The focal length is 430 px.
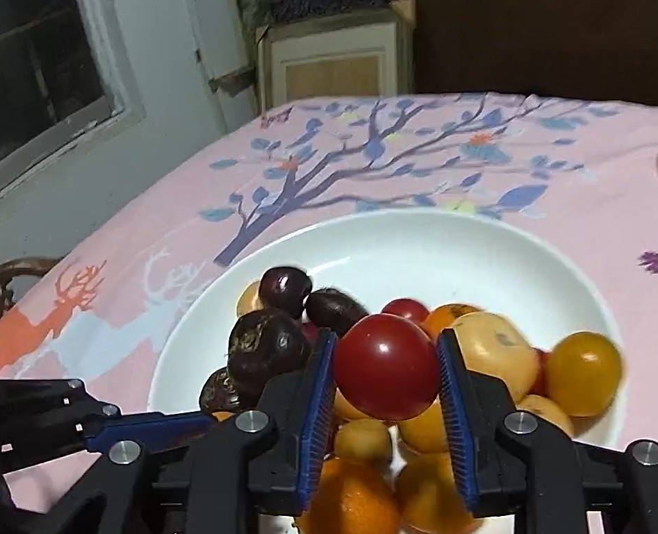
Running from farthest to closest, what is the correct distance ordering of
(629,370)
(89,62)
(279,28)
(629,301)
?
1. (279,28)
2. (89,62)
3. (629,301)
4. (629,370)

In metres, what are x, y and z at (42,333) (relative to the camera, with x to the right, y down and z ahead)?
(-0.284, 0.070, 0.348)

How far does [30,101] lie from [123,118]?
1.132 ft

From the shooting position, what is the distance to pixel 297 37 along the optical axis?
1391 millimetres

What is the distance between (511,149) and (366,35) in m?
1.039

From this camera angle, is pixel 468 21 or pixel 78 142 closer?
pixel 468 21

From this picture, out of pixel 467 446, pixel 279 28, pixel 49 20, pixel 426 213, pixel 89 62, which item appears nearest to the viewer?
pixel 467 446

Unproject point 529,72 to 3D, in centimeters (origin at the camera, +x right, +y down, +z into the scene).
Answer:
(57.5, -56.8, 105.8)

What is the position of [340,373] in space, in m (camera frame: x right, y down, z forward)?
(0.003, 0.028, 0.111)

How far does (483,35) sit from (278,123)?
824 millimetres

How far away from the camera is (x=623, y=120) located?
15.96 inches

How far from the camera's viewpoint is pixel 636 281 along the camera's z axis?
9.37 inches

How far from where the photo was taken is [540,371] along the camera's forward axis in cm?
17.0

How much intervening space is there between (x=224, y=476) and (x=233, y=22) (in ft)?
5.676

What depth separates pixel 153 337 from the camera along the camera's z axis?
0.318m

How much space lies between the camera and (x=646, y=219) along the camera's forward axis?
280 mm

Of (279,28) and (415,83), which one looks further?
(279,28)

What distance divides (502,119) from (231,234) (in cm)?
34.7

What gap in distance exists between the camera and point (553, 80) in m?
1.029

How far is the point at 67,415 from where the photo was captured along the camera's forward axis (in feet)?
0.494

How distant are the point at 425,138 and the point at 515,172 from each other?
5.47 inches

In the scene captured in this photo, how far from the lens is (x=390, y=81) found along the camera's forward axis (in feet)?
4.141

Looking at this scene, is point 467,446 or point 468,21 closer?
point 467,446
